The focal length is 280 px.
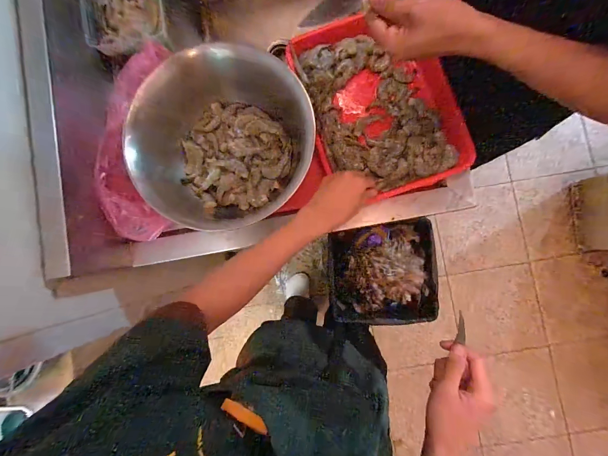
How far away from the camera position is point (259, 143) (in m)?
0.539

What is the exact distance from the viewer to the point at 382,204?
56.8cm

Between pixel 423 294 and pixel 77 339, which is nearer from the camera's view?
pixel 77 339

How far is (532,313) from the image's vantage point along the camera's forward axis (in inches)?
53.33

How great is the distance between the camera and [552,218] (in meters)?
1.395

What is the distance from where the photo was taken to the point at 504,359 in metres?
1.363

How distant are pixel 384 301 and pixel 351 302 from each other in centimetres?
10.8

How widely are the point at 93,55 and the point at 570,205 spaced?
6.517 feet

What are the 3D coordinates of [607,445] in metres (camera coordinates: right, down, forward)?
(1.395, 1.002, 1.282)

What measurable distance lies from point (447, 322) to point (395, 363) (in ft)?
1.035

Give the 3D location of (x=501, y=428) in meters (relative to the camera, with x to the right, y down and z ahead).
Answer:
(0.949, 0.964, 1.342)

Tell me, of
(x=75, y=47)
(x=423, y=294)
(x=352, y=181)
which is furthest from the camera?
(x=423, y=294)

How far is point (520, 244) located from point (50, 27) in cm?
180.5

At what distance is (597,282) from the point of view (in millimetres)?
1419

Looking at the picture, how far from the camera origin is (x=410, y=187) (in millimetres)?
516

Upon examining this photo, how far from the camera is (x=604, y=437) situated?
130.4cm

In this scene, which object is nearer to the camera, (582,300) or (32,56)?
(32,56)

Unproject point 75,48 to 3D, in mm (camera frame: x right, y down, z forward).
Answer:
(-413, -326, 504)

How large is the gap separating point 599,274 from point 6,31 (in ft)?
7.452

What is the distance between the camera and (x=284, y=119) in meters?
0.539

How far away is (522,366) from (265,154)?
161.2 cm

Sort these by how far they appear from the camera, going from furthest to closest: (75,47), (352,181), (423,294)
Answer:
1. (423,294)
2. (75,47)
3. (352,181)

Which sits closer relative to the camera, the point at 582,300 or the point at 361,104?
the point at 361,104
